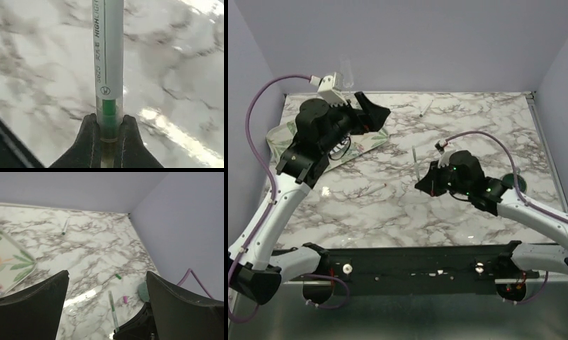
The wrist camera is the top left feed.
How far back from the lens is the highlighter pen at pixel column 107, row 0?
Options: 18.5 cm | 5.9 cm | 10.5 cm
10.5 cm
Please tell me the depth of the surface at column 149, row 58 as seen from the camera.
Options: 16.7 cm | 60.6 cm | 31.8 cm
31.8 cm
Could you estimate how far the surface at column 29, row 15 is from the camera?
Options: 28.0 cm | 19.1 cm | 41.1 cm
41.1 cm
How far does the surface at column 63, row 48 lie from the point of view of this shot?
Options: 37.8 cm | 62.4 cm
37.8 cm
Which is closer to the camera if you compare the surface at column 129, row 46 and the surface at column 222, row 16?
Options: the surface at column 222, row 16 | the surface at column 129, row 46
the surface at column 222, row 16
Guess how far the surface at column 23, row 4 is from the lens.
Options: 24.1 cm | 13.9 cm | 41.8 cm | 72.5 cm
41.8 cm
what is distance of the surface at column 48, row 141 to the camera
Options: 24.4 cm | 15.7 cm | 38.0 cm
38.0 cm
